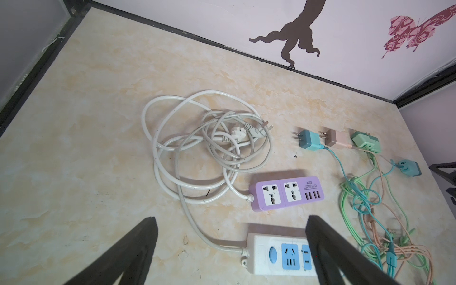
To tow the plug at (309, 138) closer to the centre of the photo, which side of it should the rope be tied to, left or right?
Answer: left
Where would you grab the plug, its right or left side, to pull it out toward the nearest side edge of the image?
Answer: right
